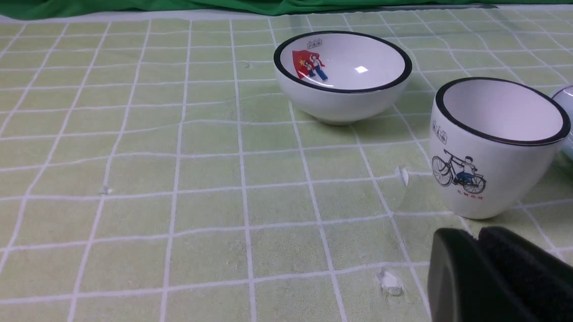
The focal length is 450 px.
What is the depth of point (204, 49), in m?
0.49
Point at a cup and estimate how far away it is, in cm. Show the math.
Location: (499, 124)
Edge pixels: (498, 214), (501, 79)
Size in pixels = sqrt((501 - 498)**2 + (214 - 79)**2) = 135 px
Actual size ~ 8.7 cm
Distance = focal length * actual size / size in pixels = 450 * 8.7 / 135 = 29.0 cm
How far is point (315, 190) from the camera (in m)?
0.32
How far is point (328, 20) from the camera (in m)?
0.56
